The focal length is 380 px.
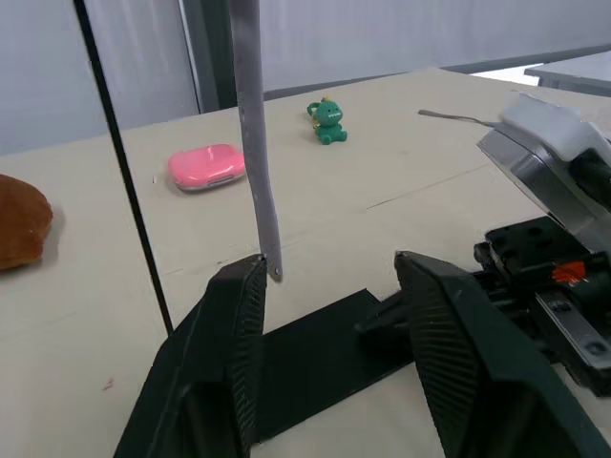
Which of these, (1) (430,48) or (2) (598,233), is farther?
(1) (430,48)

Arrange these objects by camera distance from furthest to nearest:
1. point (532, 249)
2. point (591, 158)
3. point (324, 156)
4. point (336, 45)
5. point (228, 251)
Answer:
point (336, 45) → point (324, 156) → point (228, 251) → point (532, 249) → point (591, 158)

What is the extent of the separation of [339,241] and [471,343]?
0.236 meters

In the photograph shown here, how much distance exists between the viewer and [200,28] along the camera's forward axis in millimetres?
769

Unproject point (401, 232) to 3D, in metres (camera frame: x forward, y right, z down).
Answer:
(0.305, 0.080, 0.004)

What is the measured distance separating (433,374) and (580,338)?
9.8 cm

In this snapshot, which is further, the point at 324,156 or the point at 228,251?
the point at 324,156

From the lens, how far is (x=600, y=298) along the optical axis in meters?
0.150

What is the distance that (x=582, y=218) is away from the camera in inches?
5.80

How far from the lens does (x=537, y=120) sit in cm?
14.1

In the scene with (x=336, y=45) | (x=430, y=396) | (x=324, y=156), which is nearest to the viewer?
(x=430, y=396)

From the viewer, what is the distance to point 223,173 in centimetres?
37.9

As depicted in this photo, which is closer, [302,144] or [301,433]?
[301,433]

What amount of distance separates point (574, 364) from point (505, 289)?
0.144ft

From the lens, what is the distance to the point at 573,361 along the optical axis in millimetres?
137

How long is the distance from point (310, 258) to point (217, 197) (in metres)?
0.137

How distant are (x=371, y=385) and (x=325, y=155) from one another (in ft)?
1.005

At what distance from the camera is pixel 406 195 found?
0.355m

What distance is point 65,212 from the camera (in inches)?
14.03

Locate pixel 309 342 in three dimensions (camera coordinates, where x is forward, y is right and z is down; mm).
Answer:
(211, 4, 64)

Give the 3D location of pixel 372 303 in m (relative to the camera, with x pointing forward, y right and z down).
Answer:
(0.235, 0.044, 0.047)

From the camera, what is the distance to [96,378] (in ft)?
0.644

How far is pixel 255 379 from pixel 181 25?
2.843 feet
